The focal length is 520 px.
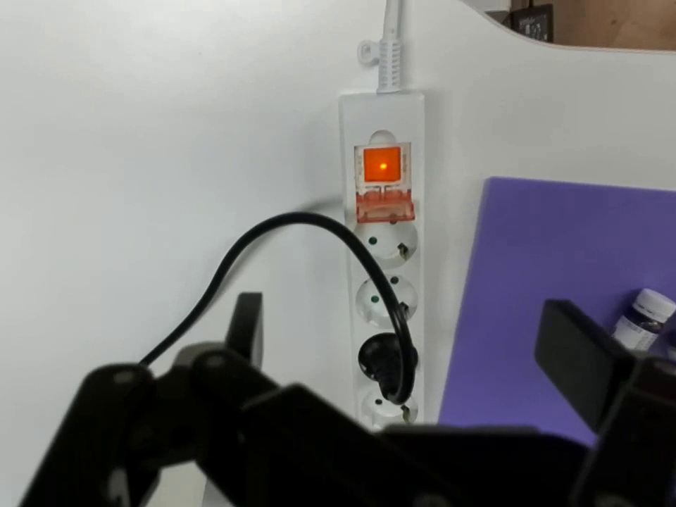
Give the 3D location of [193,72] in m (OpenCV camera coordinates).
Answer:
(-0.092, -0.116, 0.325)

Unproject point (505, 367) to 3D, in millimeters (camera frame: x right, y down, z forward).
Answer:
(125, 86, 397)

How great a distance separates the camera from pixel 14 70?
0.327 meters

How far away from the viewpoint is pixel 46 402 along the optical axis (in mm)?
419

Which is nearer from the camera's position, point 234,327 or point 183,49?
point 234,327

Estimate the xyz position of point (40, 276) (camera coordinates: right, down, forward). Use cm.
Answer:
(-22.6, 1.7, 37.9)

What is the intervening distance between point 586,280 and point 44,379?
425 mm

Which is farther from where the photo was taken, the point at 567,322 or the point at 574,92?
the point at 574,92

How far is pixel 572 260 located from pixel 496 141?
10.1 cm

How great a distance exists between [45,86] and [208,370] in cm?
30.7

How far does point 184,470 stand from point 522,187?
30.8 centimetres

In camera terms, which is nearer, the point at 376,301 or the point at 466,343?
the point at 376,301

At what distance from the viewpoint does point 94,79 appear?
1.077ft

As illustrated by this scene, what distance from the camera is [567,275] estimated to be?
1.215 ft

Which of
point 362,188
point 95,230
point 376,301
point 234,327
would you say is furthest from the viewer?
point 95,230

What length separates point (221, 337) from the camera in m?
0.391

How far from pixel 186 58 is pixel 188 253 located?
0.434ft

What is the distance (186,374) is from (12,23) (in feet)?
1.050

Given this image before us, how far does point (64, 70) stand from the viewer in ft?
1.071

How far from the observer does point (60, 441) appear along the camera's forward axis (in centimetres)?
8.6

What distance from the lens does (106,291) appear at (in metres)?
0.382

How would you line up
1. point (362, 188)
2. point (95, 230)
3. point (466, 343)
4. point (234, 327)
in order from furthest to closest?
point (466, 343), point (95, 230), point (362, 188), point (234, 327)

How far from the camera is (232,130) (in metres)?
0.338
